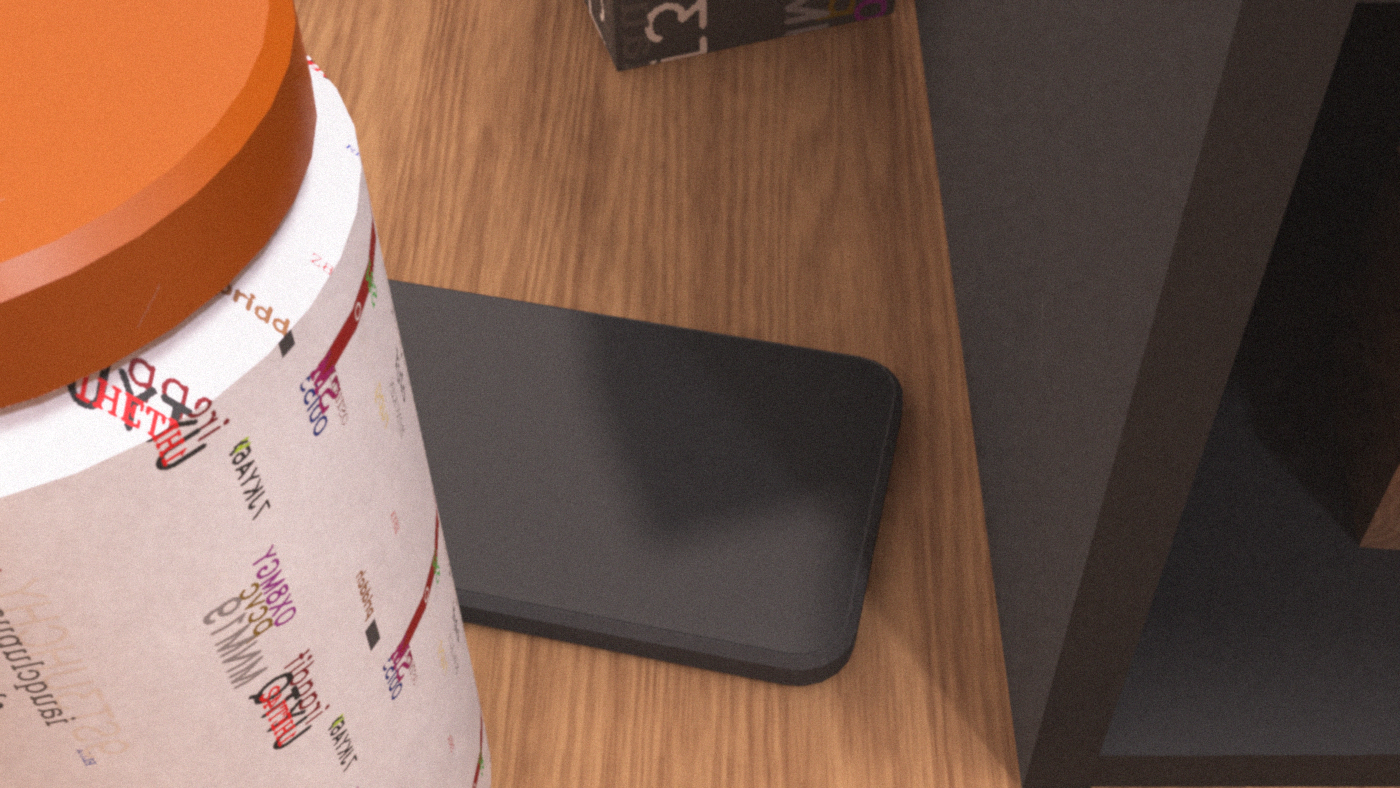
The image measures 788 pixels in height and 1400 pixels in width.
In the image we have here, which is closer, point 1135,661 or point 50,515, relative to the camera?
point 50,515

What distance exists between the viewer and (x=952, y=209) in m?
0.336

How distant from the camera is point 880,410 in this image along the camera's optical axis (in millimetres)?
303

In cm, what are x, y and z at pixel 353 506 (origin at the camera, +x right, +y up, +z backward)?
(-3.7, -1.2, -17.6)

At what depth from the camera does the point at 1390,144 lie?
1.137 feet

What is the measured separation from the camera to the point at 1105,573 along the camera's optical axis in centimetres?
21.7

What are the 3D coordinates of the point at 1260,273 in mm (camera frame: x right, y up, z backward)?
(59, 13, -176)

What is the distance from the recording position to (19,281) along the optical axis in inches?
5.17

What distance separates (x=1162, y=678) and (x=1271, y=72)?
13.3cm

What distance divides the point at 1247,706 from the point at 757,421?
9.7cm

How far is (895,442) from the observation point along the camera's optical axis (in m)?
0.302

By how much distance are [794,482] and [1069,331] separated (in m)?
0.080

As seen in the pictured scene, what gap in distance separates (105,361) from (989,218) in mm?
183

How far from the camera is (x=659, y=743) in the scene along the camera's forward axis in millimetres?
268

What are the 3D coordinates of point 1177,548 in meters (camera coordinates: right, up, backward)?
(0.080, -0.026, -0.280)

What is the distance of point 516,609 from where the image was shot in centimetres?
27.7

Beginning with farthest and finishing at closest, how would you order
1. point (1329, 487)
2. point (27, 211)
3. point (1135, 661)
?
point (1329, 487), point (1135, 661), point (27, 211)

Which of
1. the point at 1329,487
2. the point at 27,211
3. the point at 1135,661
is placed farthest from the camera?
the point at 1329,487

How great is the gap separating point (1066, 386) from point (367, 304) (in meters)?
0.102

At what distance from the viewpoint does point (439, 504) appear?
29.0 centimetres

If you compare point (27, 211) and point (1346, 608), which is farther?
point (1346, 608)

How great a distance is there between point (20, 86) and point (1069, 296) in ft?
0.444

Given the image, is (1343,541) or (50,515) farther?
(1343,541)
